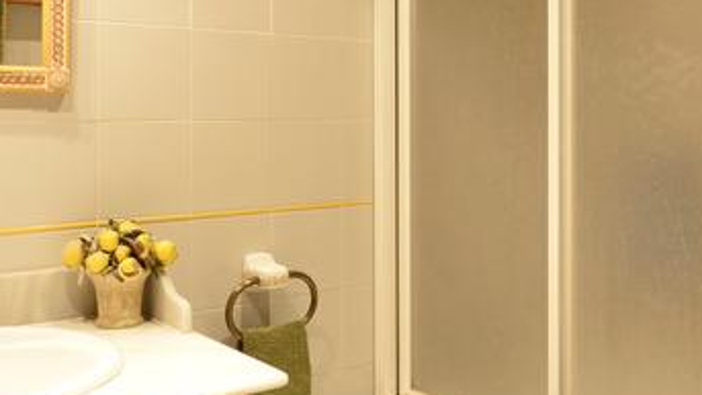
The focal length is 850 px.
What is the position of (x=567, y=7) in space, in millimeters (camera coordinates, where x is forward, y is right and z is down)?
(1741, 454, -397)

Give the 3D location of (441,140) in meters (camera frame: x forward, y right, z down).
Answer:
(2.12, 0.23, -0.14)

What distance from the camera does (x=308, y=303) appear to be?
217 centimetres

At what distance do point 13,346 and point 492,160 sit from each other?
106cm

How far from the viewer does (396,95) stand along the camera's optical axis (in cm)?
224

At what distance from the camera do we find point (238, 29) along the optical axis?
201 cm

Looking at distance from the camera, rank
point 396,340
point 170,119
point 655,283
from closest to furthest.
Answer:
point 655,283 < point 170,119 < point 396,340

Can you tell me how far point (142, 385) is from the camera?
4.59 ft

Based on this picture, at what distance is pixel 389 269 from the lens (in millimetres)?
2271

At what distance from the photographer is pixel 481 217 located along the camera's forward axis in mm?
2007

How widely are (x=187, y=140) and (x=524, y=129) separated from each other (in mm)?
752

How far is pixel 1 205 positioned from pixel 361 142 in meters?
0.88

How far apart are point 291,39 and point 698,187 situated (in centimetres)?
104

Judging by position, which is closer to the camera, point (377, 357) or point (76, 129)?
point (76, 129)

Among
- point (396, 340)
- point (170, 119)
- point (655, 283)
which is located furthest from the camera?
point (396, 340)

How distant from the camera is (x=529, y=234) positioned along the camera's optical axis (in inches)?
73.7

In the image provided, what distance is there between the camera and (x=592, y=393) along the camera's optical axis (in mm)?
1739

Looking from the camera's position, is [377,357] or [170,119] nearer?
[170,119]

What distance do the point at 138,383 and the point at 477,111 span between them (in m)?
1.01

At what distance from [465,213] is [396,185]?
26 centimetres

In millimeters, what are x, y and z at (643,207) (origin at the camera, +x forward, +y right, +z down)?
(1605, 567, 20)

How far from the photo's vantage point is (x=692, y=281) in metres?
1.52

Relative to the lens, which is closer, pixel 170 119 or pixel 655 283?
pixel 655 283
